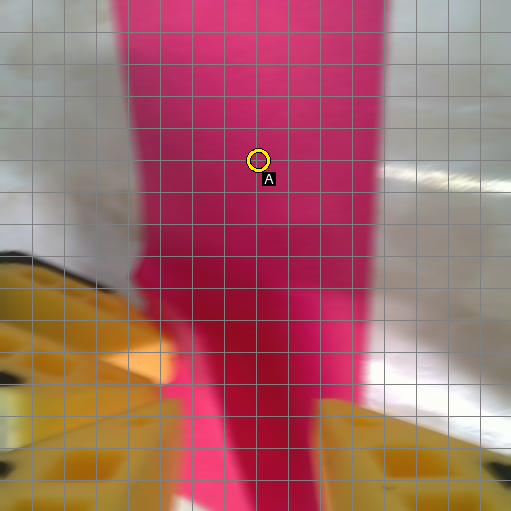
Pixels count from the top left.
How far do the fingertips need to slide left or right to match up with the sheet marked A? Best guess: 0.1 in to the right.
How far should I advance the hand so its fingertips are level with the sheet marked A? 2.3 in more.
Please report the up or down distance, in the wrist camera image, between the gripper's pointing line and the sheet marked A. About 1.8 in up.
